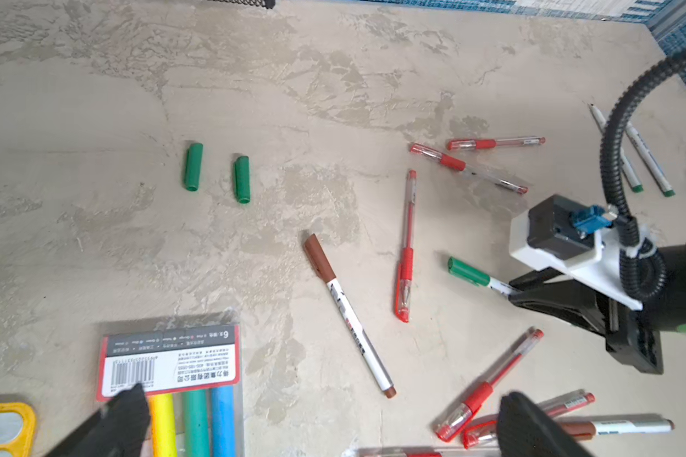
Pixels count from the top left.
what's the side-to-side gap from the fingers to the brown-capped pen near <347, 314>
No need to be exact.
Right: 2 centimeters.
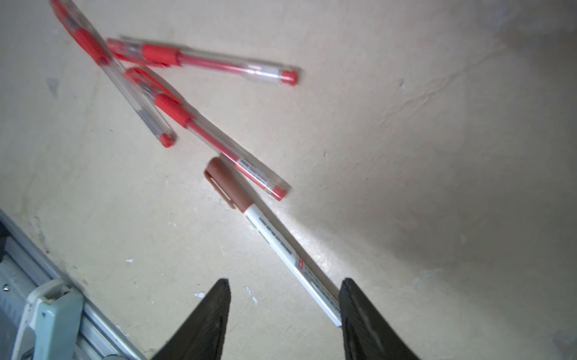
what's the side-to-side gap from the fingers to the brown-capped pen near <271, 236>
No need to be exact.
Left: 1 centimeter.
